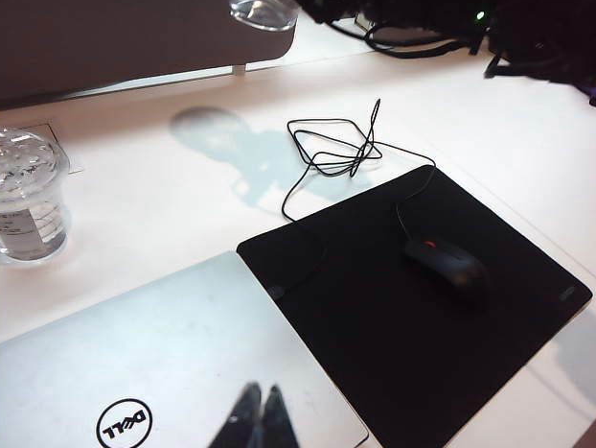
[INFO] point (153,434) depth value: 33.9 centimetres
[INFO] point (201,359) observed depth: 38.6 centimetres
[INFO] larger camera distance point (224,156) or point (253,264): point (224,156)
[INFO] Euclidean distance point (153,434) to point (556,112): 94.0 centimetres
[INFO] point (418,119) depth from viewpoint: 77.8 centimetres
[INFO] nearer the camera, point (556,112) or point (215,305): point (215,305)
[INFO] 3D distance between point (215,305) and point (224,156): 25.6 centimetres
